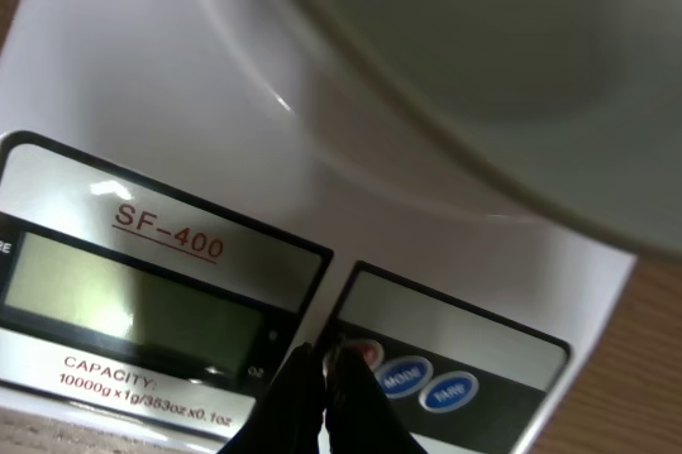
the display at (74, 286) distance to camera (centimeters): 8.5
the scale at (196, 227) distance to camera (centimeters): 8.5
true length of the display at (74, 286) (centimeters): 5.1
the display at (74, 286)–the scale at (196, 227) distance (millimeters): 29
